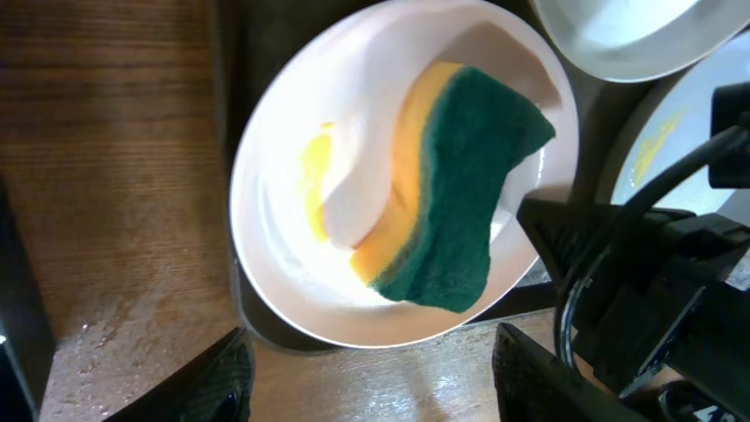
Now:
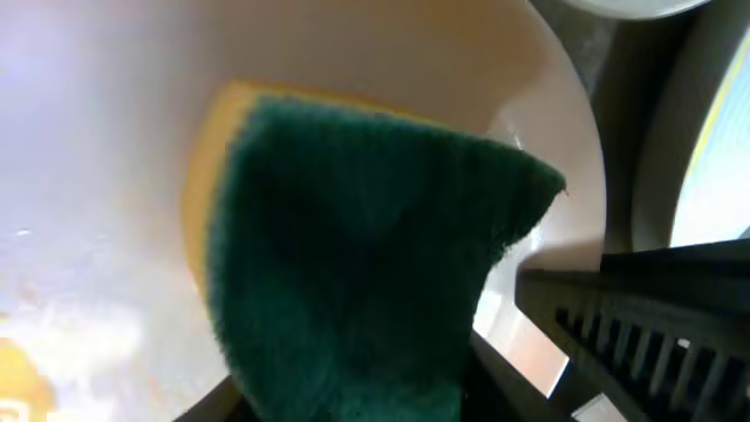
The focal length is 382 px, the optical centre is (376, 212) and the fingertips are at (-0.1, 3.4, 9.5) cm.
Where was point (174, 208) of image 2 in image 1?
[396, 110]
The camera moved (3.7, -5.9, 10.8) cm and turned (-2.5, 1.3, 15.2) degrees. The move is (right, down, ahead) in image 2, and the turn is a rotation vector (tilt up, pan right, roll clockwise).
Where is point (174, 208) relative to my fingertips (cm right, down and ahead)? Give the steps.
In image 1: (396, 110)
Lens distortion: small
With the camera's turn undone = (396, 110) rotated by (2.5, -1.3, -15.2) degrees = (358, 92)
Shift in x = 358 - 174 = 184 px
Pixels from centre = 358 - 376 = -18 px
Depth = (focal length * move right - pixels from centre * move ahead) / shift = (382 * 3.7 - (-18) * 10.8) / 184 = (1413.4 - (-194.4)) / 184 = 1607.8 / 184 = 8.7 cm
Right of the camera = (x - centre x) * depth / focal length = (174 - 376) * 8.7 / 382 = -4.6 cm
Down from the camera = (y - centre y) * depth / focal length = (208 - 212) * 8.7 / 382 = -0.1 cm
Offset = (right, down, depth) - fingertips = (-4.6, -0.1, 8.7) - (-0.1, 3.4, 9.5) = (-4.5, -3.5, -0.8) cm
Would closing now pinch that exact spot? no
